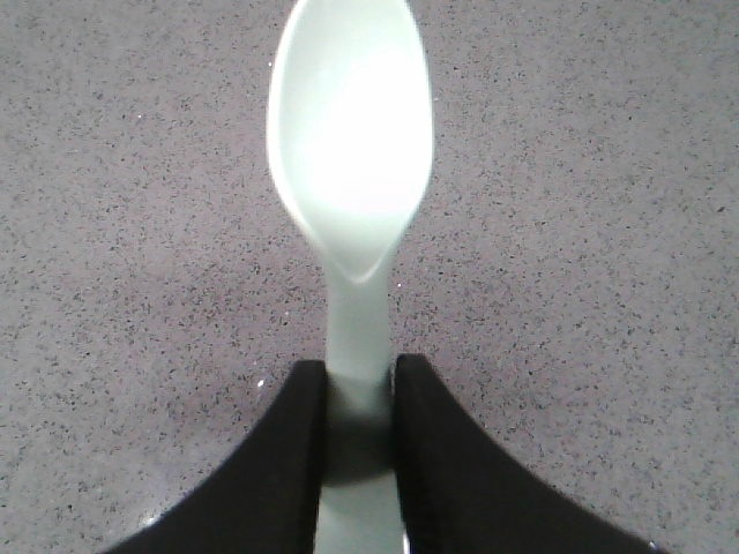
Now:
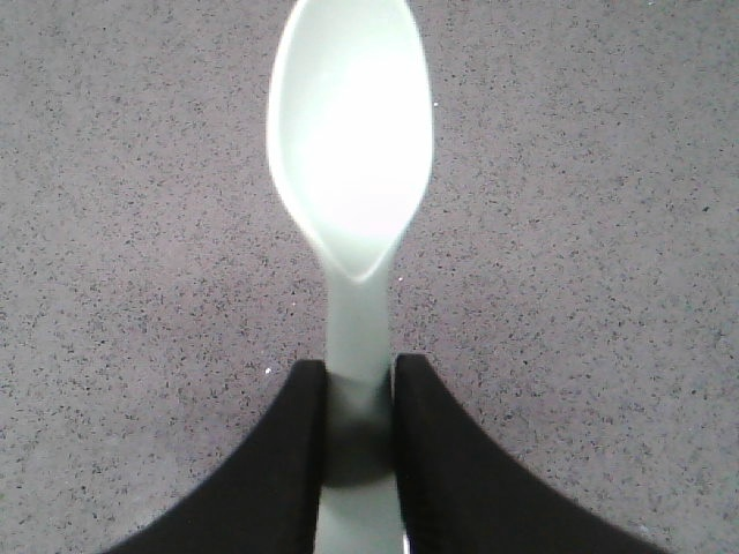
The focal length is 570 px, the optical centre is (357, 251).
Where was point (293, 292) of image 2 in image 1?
[287, 300]
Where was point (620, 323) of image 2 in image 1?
[630, 331]
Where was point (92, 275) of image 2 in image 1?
[76, 283]
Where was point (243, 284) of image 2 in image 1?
[233, 292]
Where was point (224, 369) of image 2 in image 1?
[215, 382]
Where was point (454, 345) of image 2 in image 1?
[455, 355]
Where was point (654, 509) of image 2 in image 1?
[663, 526]
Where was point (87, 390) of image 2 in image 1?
[72, 405]
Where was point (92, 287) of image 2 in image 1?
[76, 297]
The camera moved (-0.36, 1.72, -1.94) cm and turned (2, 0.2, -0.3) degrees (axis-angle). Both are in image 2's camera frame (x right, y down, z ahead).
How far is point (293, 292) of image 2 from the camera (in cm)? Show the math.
Same point in image 1: (287, 300)
Lens distortion: small
With the camera's turn undone = (287, 300) rotated by (-2, -0.2, 0.3) degrees = (284, 320)
Disparity in y = 320 − 292 = 28 px
Pixels from centre = 320 − 251 = 69 px
Depth = (focal length × move down − pixels from centre × move ahead) / disparity = (570 × 1.72 − 69 × (-1.94)) / 28 = (980.4 − (-133.86)) / 28 = 1114.26 / 28 = 39.8 cm
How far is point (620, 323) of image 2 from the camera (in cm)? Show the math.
Same point in image 1: (630, 331)
Lens distortion: small
With the camera's turn undone = (630, 331) rotated by (-2, -0.2, 0.3) degrees = (629, 353)
Disparity in y = 353 − 323 = 30 px
Pixels from centre = 353 − 251 = 102 px
Depth = (focal length × move down − pixels from centre × move ahead) / disparity = (570 × 1.72 − 102 × (-1.94)) / 30 = (980.4 − (-197.88)) / 30 = 1178.28 / 30 = 39.3 cm
